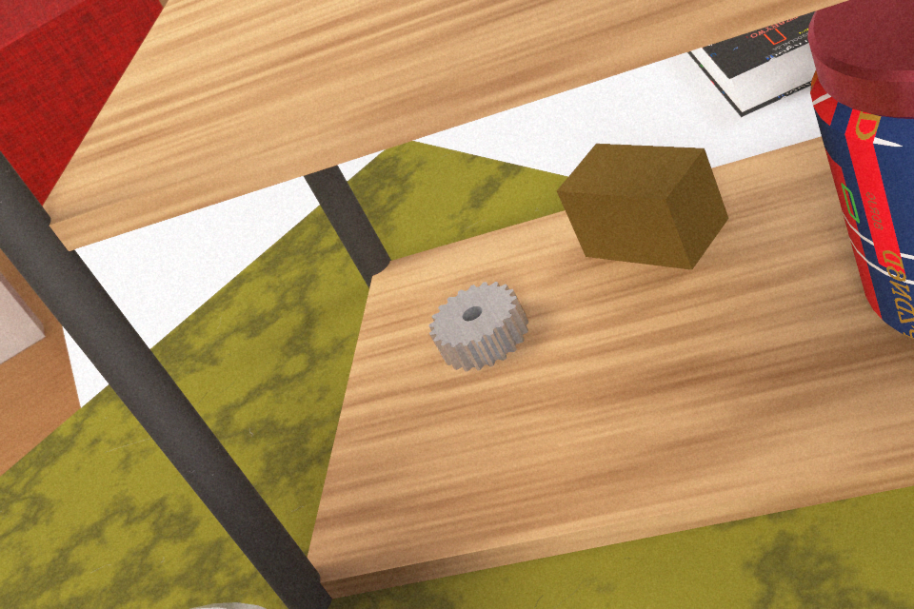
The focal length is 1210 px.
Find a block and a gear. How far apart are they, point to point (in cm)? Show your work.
Block: at (645, 204), depth ≈ 43.2 cm
Gear: at (479, 326), depth ≈ 44.7 cm
Difference across the image ≈ 7.4 cm
Depth difference = 44.7 - 43.2 = 1.5 cm
Total distance = √(difference across the image² + depth difference²) = √(7.4² + 1.5²) = 7.6 cm
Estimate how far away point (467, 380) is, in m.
0.447
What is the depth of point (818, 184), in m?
0.451
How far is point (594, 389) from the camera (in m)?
0.416
